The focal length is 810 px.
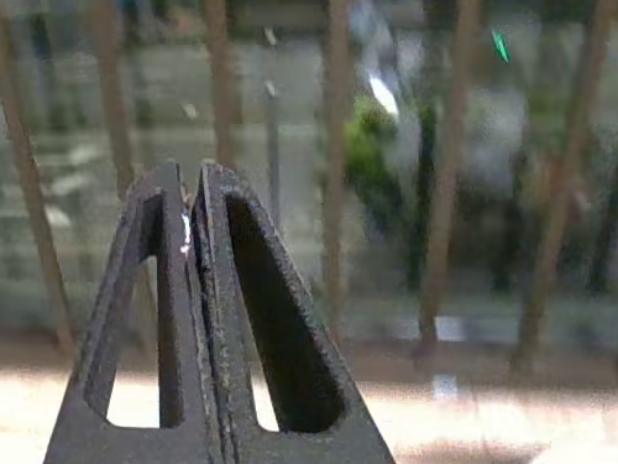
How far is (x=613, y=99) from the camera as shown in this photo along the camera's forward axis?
0.976 metres

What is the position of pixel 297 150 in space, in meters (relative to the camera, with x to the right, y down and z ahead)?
(-0.019, -0.101, 1.015)

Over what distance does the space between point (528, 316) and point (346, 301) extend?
0.237m

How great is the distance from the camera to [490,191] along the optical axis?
1.061 meters

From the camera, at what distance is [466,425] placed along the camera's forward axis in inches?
45.50

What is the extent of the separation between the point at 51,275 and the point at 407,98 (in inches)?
21.53

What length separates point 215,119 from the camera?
97.8 centimetres

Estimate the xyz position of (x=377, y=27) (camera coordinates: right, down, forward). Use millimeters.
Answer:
(69, -224, 917)

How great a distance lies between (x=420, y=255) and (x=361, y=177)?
0.484 feet

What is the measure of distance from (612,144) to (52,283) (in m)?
0.738

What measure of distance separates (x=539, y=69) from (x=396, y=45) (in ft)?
0.517

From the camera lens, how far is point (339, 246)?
3.663 ft

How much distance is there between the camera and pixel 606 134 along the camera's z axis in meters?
1.005

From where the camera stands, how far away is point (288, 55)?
0.934m

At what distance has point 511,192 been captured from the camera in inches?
41.82

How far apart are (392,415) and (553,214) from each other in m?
0.337

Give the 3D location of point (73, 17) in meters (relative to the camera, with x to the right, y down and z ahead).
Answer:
(-0.270, -0.248, 0.892)

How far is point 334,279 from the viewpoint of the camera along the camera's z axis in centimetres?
115.1
